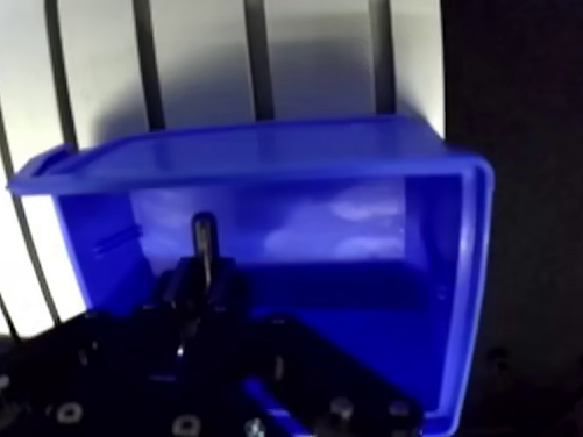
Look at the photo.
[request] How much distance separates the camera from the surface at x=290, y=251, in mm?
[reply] Looks like 204 millimeters.
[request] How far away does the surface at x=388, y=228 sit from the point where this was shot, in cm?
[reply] 19.4 centimeters from the camera.
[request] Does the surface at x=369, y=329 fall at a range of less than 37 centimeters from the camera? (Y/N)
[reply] Y
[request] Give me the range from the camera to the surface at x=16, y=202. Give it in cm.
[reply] I'd estimate 22.4 centimeters.
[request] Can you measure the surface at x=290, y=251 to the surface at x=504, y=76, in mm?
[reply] Just about 994 millimeters.
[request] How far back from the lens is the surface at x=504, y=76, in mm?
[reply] Approximately 966 millimeters.
